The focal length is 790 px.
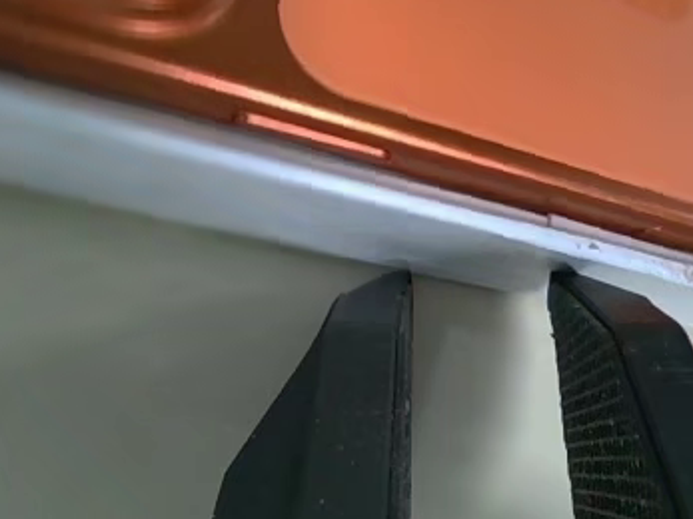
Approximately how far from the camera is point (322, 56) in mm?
78

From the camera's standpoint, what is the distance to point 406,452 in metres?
0.074

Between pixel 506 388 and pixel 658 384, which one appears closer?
pixel 658 384

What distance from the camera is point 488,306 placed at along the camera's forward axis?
10.9 centimetres

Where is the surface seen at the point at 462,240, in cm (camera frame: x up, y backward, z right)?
(0.2, -8.8, 1.3)

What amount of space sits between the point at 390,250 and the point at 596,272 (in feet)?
0.083

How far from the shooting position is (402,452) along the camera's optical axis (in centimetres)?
6.9

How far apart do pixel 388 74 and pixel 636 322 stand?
0.115 feet

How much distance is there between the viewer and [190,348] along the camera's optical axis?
9.1cm

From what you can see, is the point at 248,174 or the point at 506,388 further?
the point at 506,388

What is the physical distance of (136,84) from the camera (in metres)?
0.071

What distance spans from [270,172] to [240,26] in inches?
0.55

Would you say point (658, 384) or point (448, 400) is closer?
point (658, 384)

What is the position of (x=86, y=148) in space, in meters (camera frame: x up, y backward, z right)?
(0.010, -0.074, -0.024)

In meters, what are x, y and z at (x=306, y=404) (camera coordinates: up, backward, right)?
(-0.013, -0.070, -0.003)

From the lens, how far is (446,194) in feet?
0.277

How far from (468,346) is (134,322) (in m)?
0.043

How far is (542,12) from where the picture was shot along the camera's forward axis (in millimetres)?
93

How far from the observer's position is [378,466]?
63mm
